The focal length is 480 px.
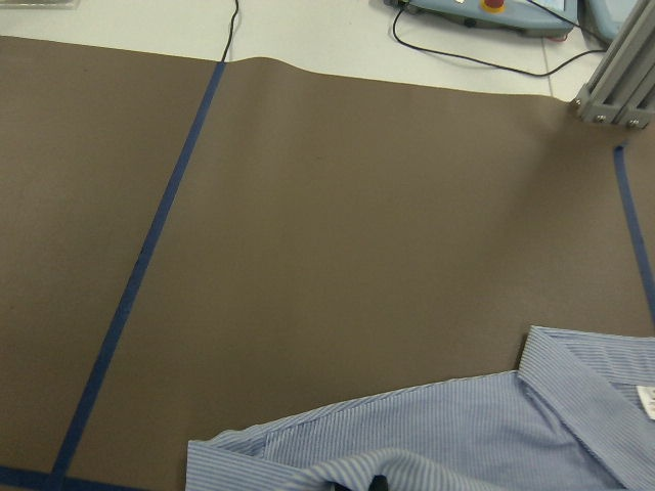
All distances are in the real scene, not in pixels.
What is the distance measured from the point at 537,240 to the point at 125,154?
0.36m

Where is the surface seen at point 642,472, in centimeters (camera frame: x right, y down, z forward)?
(19.7, 14.1, 29.6)

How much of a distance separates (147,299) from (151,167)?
13.1 centimetres

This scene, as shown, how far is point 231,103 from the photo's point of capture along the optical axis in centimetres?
46.5

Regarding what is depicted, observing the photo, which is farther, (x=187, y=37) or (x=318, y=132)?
(x=187, y=37)

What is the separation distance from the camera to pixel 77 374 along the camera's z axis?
1.054 ft

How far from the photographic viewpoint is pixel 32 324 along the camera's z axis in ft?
1.11

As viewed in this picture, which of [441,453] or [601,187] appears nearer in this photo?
[441,453]

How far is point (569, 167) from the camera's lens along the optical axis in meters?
0.44

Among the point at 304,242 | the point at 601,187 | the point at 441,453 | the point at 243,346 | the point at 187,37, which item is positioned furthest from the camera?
the point at 187,37

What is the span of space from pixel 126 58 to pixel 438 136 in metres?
0.33

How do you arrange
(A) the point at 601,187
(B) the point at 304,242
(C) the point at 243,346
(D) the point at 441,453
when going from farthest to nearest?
(A) the point at 601,187
(B) the point at 304,242
(C) the point at 243,346
(D) the point at 441,453

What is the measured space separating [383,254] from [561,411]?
165 millimetres

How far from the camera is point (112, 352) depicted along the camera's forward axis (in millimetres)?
330

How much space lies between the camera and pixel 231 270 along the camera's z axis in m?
0.37

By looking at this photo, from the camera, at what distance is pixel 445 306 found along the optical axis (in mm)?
358

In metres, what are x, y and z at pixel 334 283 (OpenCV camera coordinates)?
(0.005, 0.027, 0.364)

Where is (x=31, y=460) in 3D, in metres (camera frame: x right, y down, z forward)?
(-0.183, 0.132, 0.292)

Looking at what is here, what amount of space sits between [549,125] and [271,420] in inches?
14.71

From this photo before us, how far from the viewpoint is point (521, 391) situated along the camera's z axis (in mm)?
325

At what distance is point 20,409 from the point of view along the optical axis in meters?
0.31

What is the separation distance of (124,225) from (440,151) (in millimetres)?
284

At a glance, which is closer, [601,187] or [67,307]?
[67,307]
